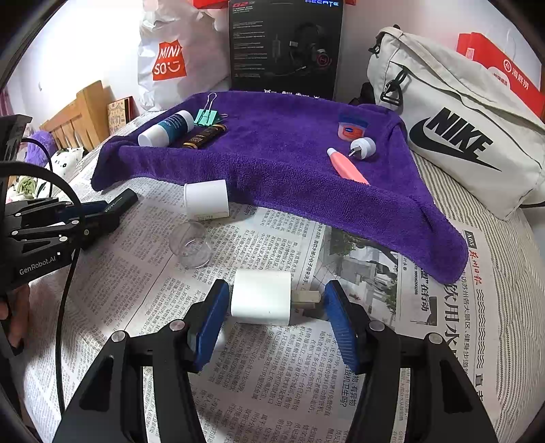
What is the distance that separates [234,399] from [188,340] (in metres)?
0.045

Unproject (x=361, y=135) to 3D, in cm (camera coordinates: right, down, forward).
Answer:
(10.6, -12.2, 23.0)

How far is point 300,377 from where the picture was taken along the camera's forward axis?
0.090 metres

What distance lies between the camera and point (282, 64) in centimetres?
29.6

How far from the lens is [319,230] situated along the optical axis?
154mm

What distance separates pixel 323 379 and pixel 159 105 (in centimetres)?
52.9

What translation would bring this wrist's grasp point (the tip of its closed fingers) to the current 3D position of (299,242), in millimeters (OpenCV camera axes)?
(15, -29, 18)

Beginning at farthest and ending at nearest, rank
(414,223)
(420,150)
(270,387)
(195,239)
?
(420,150)
(195,239)
(414,223)
(270,387)

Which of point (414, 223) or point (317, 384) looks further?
point (414, 223)

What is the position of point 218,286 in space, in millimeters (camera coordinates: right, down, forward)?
(-31, 28, 105)

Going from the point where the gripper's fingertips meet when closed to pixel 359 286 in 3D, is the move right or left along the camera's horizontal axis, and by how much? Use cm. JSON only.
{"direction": "right", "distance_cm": 5.2}

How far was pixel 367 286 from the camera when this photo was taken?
0.413 ft

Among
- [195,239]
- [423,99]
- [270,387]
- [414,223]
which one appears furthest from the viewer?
[423,99]

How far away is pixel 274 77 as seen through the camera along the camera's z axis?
12.64 inches

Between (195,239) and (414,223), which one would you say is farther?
(195,239)

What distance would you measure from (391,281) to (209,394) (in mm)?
132

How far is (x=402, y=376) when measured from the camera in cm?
8.4

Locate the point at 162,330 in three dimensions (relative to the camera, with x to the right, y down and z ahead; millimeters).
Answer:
(-46, 39, 68)

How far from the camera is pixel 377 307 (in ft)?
0.381

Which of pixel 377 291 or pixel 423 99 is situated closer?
pixel 377 291

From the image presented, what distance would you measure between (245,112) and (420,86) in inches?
10.55

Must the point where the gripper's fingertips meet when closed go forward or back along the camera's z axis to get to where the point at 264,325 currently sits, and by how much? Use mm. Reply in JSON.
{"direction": "back", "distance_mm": 19}

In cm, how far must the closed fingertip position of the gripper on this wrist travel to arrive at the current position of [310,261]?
2.8

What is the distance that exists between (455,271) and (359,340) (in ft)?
0.363

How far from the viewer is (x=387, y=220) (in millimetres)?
132

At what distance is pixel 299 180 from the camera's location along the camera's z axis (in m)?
0.140

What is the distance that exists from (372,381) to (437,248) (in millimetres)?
115
